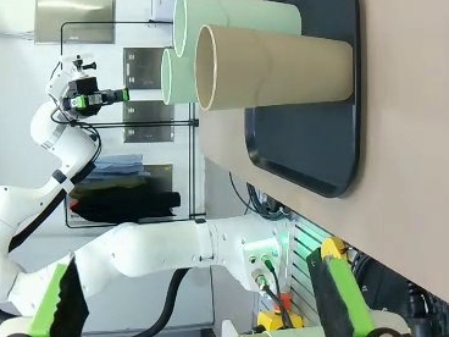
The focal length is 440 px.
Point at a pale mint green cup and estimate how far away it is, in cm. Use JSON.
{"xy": [198, 10], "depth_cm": 51.3}
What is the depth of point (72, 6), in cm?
441.8
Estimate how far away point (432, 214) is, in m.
0.33
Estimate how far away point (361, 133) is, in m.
0.44
